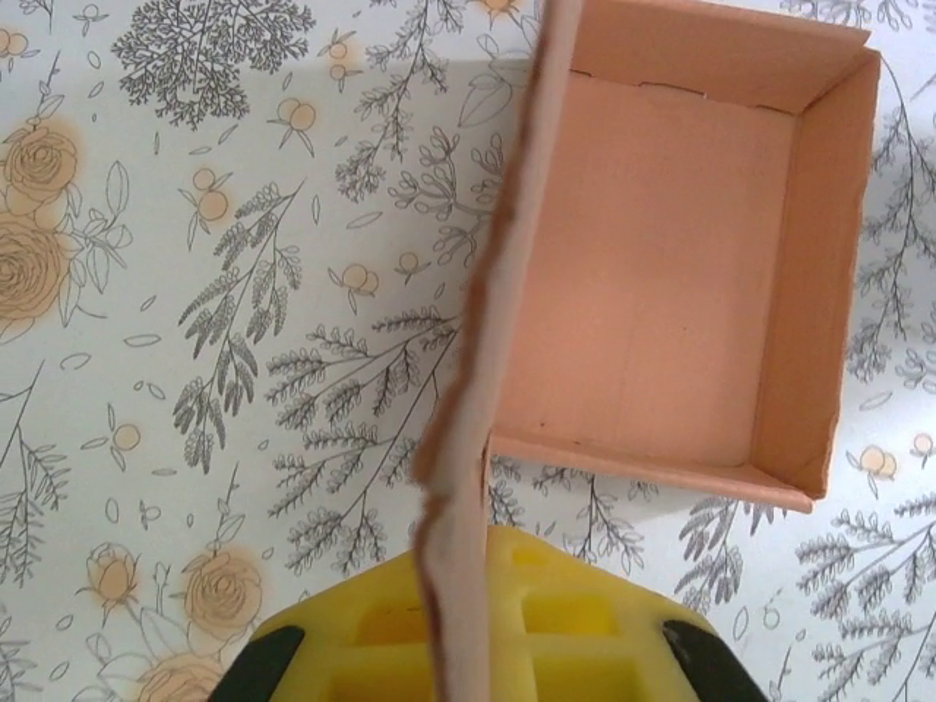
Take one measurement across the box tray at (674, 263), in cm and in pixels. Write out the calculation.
Actual size ≈ 12.3 cm
Edge pixels: (462, 333), (839, 394)
Size in pixels = √((839 - 462)² + (394 - 333)²) = 382 px
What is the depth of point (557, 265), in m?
0.209
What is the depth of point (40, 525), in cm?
19.8
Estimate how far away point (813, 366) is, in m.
0.183
